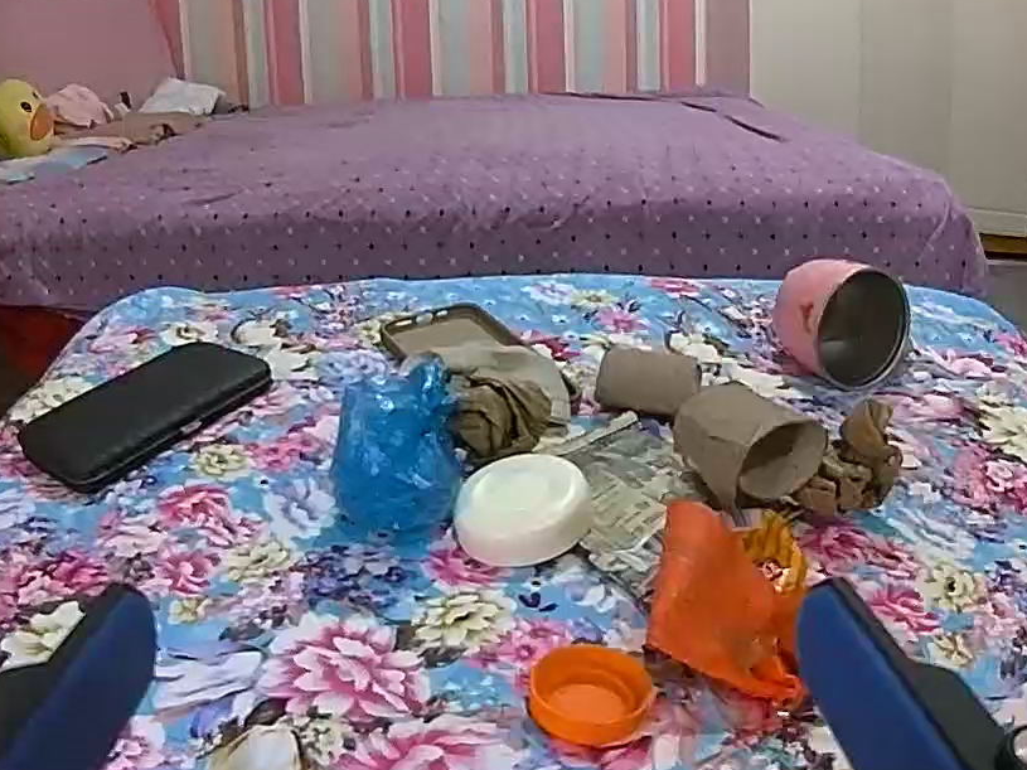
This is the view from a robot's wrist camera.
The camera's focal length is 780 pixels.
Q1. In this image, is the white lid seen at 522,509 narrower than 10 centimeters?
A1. yep

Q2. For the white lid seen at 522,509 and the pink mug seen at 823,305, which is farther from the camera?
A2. the pink mug

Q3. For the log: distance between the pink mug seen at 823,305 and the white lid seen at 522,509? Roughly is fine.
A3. about 9 inches

